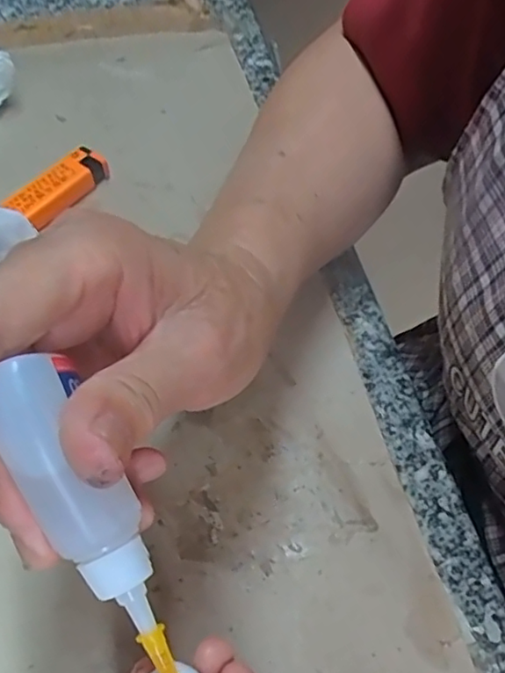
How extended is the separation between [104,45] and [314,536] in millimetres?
394

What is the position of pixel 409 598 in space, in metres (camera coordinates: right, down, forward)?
(0.062, 0.104, 0.214)

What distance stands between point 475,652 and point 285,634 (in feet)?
0.24

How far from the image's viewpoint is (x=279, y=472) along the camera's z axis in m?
0.25

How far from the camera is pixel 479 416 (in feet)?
0.77

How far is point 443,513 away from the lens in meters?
0.25

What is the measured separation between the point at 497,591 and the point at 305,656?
8.6 cm

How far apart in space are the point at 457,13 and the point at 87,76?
0.872ft

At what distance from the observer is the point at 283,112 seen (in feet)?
1.02

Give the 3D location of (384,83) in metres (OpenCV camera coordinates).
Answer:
(0.064, -0.116, 0.316)

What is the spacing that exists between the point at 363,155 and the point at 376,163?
0.037ft

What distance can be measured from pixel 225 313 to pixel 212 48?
0.35 meters

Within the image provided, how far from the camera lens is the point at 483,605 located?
0.721ft

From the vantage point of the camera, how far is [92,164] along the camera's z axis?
36.4 cm

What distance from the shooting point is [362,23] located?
0.33m

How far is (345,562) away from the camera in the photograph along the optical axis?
22.3 cm

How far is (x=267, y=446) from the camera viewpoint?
255 mm

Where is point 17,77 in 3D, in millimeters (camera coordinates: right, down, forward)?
(-149, -155, 413)

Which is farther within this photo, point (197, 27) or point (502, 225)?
point (197, 27)
